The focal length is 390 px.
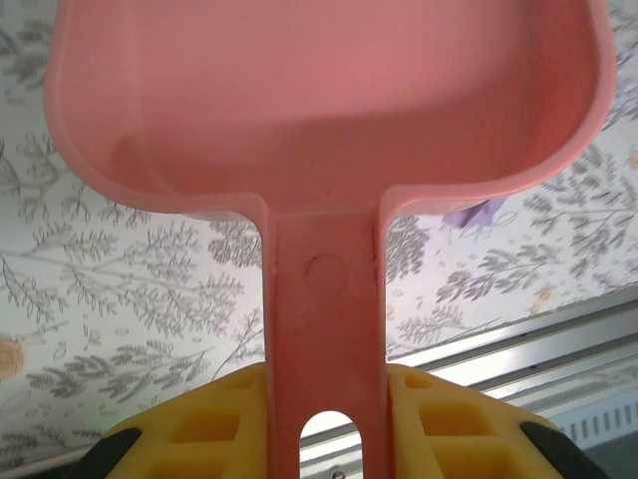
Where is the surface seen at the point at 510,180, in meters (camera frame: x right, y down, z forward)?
(0.039, -0.012, 0.080)

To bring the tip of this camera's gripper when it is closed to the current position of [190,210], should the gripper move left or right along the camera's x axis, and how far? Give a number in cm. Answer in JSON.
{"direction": "left", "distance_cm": 2.9}

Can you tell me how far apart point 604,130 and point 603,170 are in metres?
0.031

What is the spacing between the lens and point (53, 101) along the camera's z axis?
9.0 cm

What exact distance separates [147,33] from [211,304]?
7.05 inches

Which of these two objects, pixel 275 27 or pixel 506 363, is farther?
pixel 506 363

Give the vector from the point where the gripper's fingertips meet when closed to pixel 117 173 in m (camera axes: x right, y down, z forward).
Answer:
(-0.055, -0.052, 0.006)

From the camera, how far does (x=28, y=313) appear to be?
0.241m

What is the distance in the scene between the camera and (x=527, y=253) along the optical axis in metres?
0.300

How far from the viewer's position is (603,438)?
0.334m

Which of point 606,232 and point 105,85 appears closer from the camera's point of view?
point 105,85

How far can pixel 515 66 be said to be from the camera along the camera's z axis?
0.376 feet

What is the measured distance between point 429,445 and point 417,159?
81 millimetres

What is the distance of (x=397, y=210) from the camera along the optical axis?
3.14 inches

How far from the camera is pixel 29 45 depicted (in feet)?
0.740

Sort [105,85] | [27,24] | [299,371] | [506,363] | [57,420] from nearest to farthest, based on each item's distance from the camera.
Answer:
[299,371], [105,85], [27,24], [57,420], [506,363]

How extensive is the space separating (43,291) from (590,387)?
42.1 cm

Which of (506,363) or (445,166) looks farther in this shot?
(506,363)

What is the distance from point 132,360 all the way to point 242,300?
8.2 centimetres

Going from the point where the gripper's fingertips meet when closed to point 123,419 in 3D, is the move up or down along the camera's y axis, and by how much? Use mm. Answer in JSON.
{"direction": "down", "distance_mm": 86}

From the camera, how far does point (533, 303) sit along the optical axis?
30.6cm

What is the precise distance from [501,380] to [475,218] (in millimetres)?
133

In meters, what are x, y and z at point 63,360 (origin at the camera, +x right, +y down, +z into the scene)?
(-0.167, 0.078, 0.247)

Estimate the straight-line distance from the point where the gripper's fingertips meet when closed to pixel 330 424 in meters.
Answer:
0.218

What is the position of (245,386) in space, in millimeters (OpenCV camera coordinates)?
(-16, 30, 80)

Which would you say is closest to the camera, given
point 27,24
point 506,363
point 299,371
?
point 299,371

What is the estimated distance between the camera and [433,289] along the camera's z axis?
0.947ft
